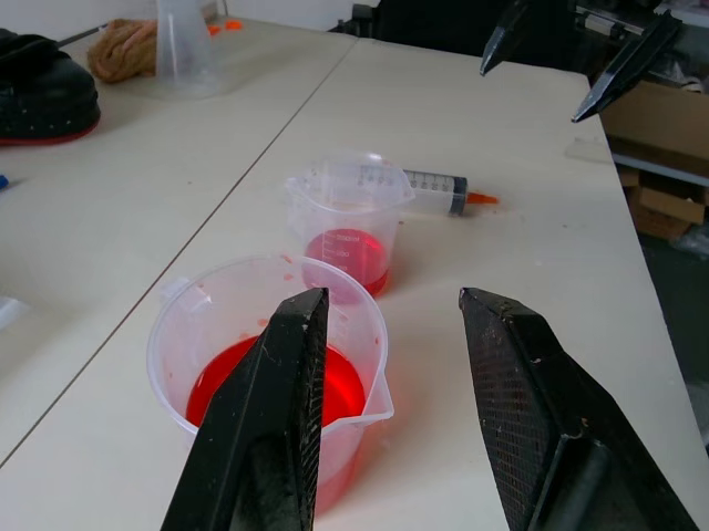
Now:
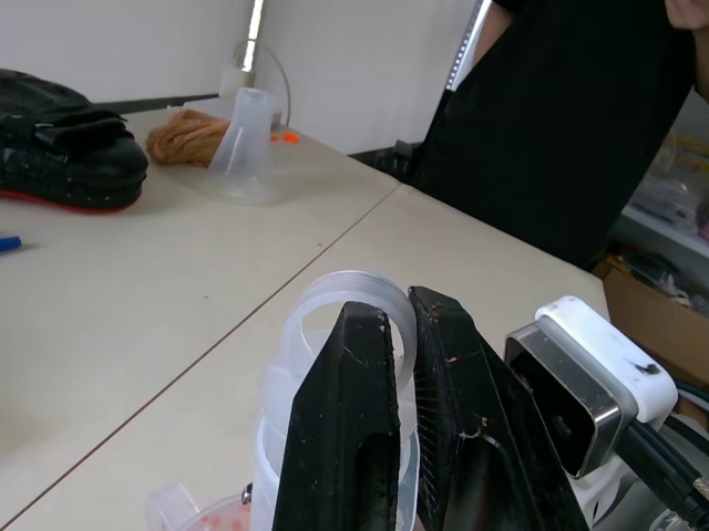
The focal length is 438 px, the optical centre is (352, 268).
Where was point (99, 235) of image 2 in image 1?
[74, 158]
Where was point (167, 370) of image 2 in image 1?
[170, 245]
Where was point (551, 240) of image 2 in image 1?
[527, 52]
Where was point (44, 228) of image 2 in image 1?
[23, 164]
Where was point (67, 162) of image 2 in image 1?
[14, 93]
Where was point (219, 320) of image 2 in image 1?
[205, 197]
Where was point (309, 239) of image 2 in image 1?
[274, 112]
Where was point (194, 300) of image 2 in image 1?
[178, 187]
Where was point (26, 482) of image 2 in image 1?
[81, 344]
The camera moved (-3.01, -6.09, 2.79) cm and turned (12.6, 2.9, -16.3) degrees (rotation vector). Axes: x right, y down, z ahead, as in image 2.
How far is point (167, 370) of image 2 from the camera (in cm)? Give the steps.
Match in image 1: (170, 245)
Lens distortion: small
With the camera's turn undone = (170, 245) rotated by (-12.6, -2.9, 16.3) degrees = (144, 286)
Parallax in y = 286 - 370 = -84 px
Pixels from centre = 286 - 268 = 18 px
Depth = (focal length * move down - pixels from centre * move ahead) / parallax = (438 * (-6.09) - 18 * 2.79) / (-84) = (-2667.42 - 50.22) / (-84) = -2717.64 / (-84) = 32.4 cm
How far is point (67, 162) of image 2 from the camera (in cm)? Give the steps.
Match in image 1: (14, 93)
Lens distortion: small
With the camera's turn undone = (14, 93) rotated by (-12.6, -2.9, 16.3) degrees = (55, 107)
Parallax in y = 107 - 162 = -55 px
Pixels from centre = 107 - 268 = -161 px
Depth = (focal length * move down - pixels from centre * move ahead) / parallax = (438 * (-6.09) - (-161) * 2.79) / (-55) = (-2667.42 - (-449.19)) / (-55) = -2218.23 / (-55) = 40.3 cm
